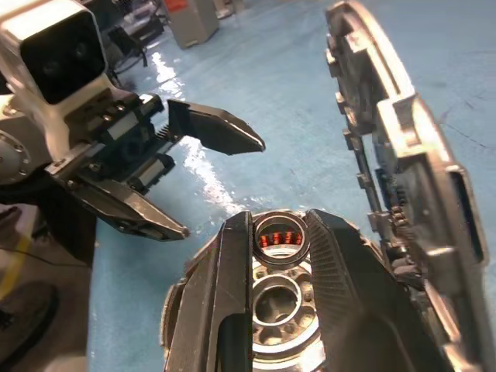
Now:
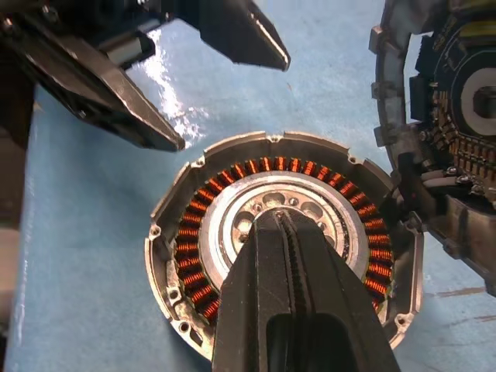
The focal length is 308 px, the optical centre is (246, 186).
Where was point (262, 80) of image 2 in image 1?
[269, 174]
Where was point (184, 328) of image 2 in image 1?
out of view
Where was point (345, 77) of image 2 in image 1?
[342, 151]
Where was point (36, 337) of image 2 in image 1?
out of view
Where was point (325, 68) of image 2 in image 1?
[322, 148]
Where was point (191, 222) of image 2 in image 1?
hidden
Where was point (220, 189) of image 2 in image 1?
hidden
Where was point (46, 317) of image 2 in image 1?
out of view
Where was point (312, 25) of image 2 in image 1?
[306, 115]
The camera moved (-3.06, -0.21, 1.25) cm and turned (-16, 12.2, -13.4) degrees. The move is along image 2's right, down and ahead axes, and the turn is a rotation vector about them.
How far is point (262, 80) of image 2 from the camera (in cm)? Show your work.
Same point in image 1: (269, 174)
Lens distortion: small
With the camera's turn undone = (269, 174) rotated by (16, -12.2, 13.4) degrees = (216, 83)
Disparity in x = 216 - 262 = -46 px
Pixels from centre = 216 - 246 = -30 px
Depth = (focal length * move right - pixels from centre * move ahead) / disparity = (308 * (-3.06) - (-30) * 1.25) / (-46) = (-942.48 - (-37.5)) / (-46) = -904.98 / (-46) = 19.7 cm
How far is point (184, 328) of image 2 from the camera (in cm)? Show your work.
Same point in image 1: out of view, so can't triangulate
Depth by eye ~ 9.9 cm
